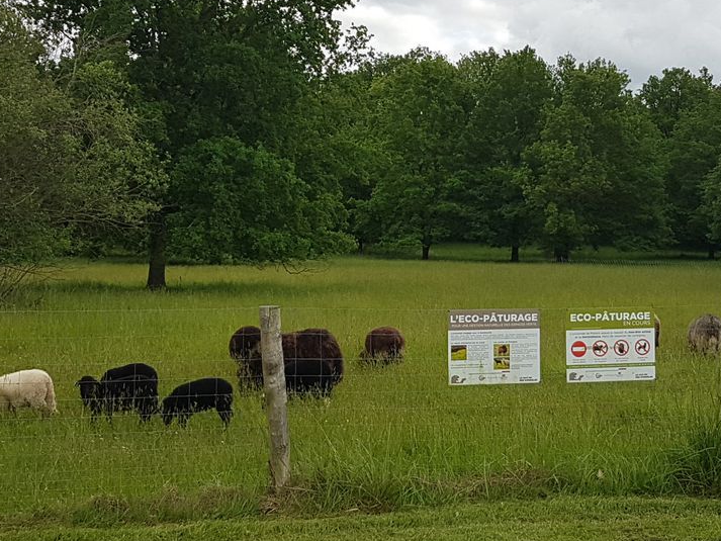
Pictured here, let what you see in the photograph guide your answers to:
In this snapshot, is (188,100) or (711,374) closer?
(711,374)

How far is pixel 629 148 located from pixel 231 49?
44.5 m

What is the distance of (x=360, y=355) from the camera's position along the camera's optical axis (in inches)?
510

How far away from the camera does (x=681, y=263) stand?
176 feet

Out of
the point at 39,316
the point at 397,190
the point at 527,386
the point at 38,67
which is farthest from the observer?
the point at 397,190

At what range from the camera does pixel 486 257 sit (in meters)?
65.7

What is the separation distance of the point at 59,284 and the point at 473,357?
78.2 feet

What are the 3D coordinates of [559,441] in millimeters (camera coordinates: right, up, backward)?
(1757, -1508, -7426)

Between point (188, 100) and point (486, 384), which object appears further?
point (188, 100)

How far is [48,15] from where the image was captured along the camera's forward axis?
91.5 feet

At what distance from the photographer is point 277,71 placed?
89.8ft

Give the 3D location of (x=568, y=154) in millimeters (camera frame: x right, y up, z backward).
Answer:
(14913, 8329, -60651)

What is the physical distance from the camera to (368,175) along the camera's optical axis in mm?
35097

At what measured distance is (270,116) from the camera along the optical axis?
93.5 ft

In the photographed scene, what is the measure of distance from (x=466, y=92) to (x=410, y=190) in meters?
12.7

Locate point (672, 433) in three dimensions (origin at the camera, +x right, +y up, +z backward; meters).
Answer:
(2.69, -1.40, -7.20)

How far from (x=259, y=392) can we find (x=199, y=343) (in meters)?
4.24

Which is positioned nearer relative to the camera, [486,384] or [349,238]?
[486,384]

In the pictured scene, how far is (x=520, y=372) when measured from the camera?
22.8 feet

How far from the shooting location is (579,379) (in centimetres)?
703

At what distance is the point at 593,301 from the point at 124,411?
15235mm

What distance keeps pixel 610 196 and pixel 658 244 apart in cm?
785

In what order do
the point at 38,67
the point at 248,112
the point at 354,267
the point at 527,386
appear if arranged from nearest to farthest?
the point at 527,386 → the point at 38,67 → the point at 248,112 → the point at 354,267
